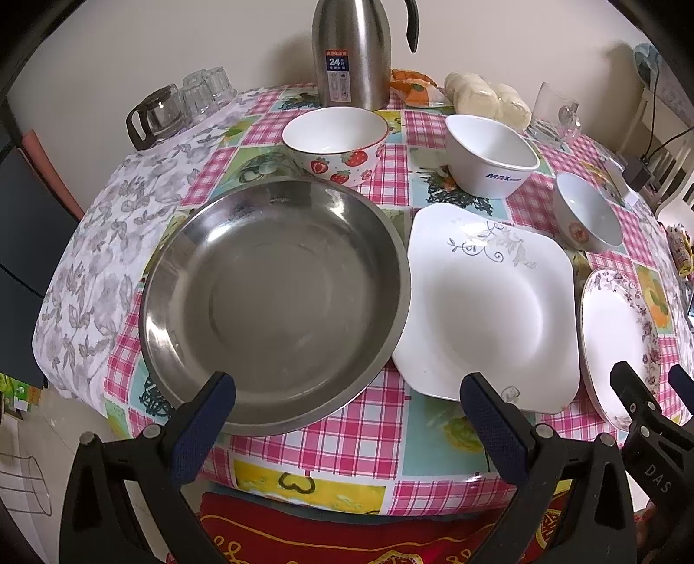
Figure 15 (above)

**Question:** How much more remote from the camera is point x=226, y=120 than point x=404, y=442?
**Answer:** approx. 23.5 cm

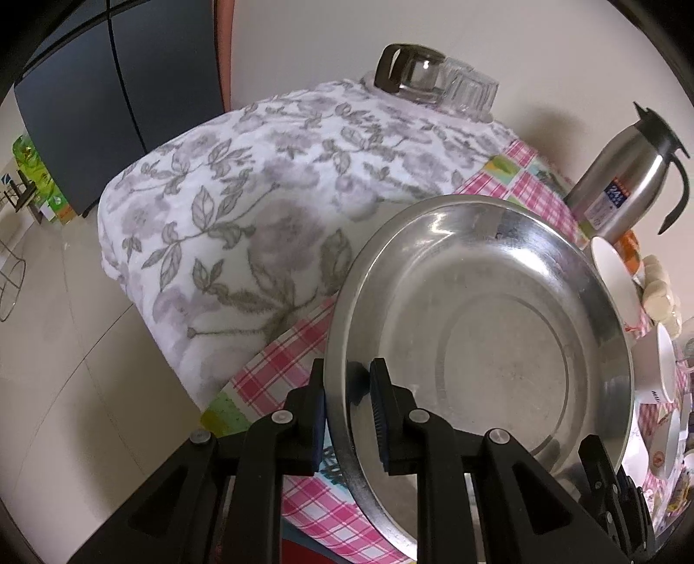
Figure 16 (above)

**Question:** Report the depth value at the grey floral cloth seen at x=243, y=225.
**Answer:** approx. 21.5 cm

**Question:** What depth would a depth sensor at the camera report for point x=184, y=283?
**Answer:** approx. 18.5 cm

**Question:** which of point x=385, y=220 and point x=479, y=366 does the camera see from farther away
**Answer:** point x=385, y=220

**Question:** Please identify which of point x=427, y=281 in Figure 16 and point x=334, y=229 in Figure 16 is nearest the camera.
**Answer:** point x=427, y=281 in Figure 16

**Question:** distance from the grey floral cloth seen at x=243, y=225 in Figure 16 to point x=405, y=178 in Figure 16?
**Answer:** approx. 17.8 cm

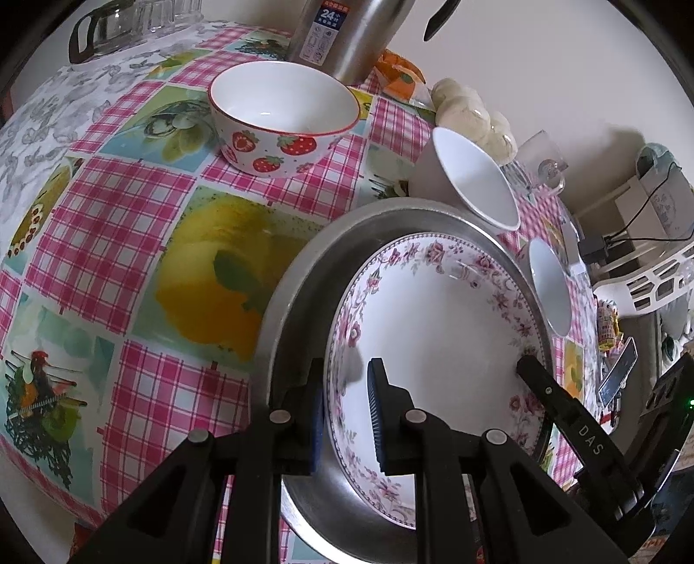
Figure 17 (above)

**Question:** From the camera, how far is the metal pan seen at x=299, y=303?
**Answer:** approx. 11.6 cm

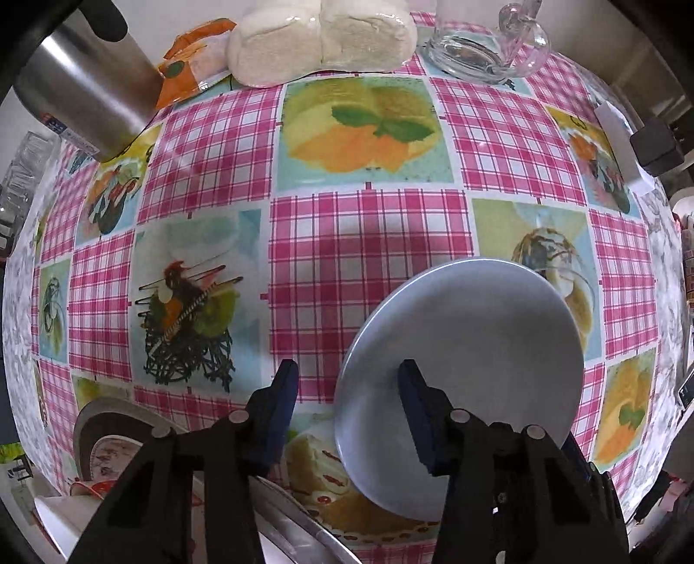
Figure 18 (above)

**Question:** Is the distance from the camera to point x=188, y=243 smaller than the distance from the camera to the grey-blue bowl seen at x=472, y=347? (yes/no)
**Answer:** no

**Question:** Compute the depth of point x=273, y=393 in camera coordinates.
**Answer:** approx. 8.8 cm

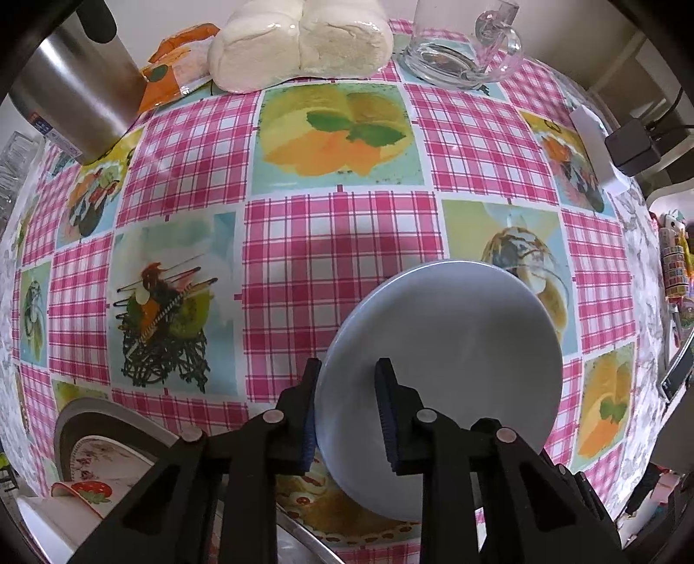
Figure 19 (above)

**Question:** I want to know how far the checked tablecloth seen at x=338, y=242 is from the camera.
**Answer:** approx. 15.6 cm

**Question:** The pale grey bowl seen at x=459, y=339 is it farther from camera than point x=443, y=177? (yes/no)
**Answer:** no

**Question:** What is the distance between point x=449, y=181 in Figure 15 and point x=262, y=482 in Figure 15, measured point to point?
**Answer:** approx. 36.1 cm

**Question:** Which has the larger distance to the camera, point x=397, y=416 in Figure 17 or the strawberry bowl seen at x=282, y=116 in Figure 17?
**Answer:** the strawberry bowl seen at x=282, y=116 in Figure 17

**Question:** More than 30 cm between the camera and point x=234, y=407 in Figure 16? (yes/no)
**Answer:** no

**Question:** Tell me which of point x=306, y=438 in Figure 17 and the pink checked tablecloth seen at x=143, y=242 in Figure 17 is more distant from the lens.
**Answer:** the pink checked tablecloth seen at x=143, y=242 in Figure 17

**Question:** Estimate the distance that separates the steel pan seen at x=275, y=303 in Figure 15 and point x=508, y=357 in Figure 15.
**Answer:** approx. 20.4 cm

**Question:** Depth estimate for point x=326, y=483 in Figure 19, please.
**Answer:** approx. 13.7 cm

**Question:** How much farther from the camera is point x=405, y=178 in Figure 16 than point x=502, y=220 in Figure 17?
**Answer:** 4.3 cm

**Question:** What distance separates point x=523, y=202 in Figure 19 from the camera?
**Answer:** approx. 16.3 cm

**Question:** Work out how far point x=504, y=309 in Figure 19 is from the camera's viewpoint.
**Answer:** approx. 11.3 cm

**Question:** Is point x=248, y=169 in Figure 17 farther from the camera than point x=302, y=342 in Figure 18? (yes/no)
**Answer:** yes

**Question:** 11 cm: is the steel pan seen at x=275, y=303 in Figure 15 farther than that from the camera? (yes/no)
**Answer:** yes

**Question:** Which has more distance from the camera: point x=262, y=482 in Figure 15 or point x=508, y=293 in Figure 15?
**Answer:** point x=508, y=293 in Figure 15

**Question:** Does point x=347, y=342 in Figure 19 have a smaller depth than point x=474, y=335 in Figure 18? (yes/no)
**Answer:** yes

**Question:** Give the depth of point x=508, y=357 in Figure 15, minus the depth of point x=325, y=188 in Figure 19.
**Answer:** 2.7 cm

